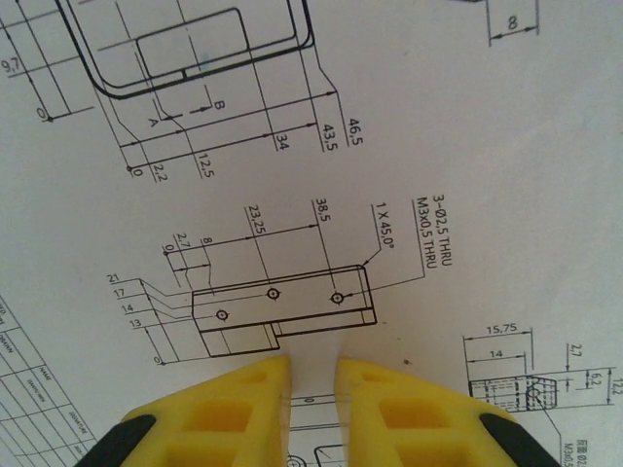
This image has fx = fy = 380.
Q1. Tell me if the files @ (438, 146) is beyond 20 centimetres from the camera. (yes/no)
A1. No

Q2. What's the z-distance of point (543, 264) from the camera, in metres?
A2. 0.075 metres

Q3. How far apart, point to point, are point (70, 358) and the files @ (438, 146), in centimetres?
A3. 9.9 centimetres

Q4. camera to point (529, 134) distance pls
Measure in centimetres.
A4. 6.7 centimetres

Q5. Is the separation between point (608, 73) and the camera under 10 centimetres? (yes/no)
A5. Yes

